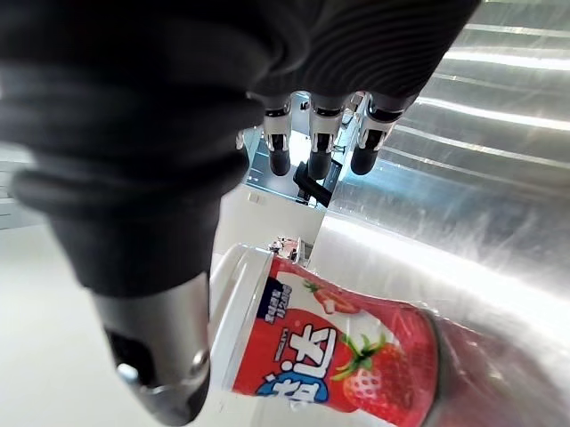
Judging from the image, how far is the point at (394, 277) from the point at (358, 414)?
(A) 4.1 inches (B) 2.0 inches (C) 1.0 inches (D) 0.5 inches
(A)
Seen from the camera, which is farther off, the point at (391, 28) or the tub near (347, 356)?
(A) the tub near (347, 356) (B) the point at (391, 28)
(A)
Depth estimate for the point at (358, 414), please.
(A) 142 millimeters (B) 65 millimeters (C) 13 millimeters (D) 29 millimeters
(A)
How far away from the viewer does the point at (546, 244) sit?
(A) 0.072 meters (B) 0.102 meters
(B)
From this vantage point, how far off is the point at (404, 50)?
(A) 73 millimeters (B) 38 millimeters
(A)
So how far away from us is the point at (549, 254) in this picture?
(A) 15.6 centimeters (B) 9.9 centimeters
(B)
